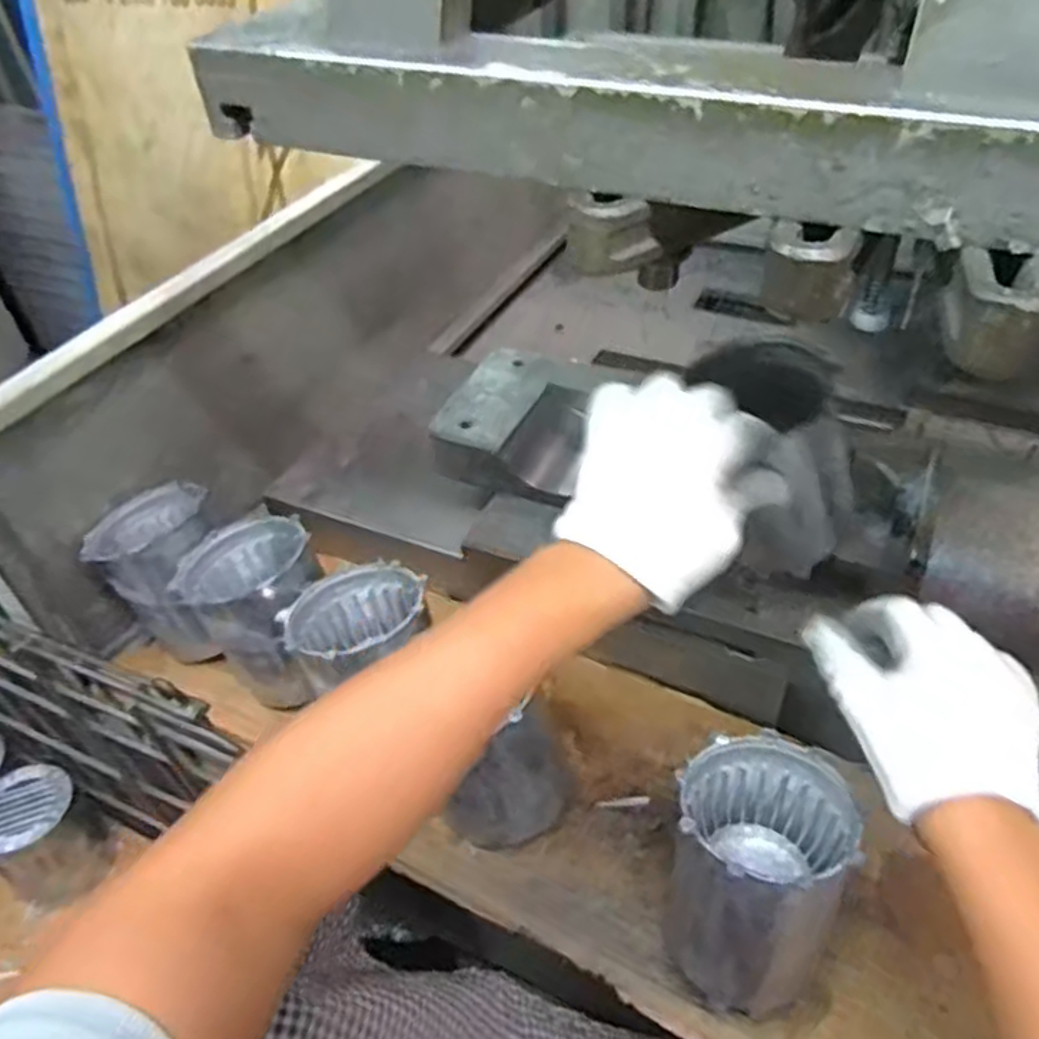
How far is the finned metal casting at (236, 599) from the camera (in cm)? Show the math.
Edges: (266, 513), (267, 707)
Physical size ≈ 14.4 cm
Size in the image = √((267 − 266)² + (707 − 513)²) = 194 px
Focal length ≈ 820 px
Distance = focal length × physical size ÷ size in the image = 820 × 14.4 ÷ 194 = 60.9 cm
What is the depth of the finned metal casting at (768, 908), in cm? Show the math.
Edges: (761, 735), (761, 1019)
Physical size ≈ 16.0 cm
Size in the image = 1019 − 735 = 284 px
Distance = focal length × physical size ÷ size in the image = 820 × 16.0 ÷ 284 = 46.2 cm
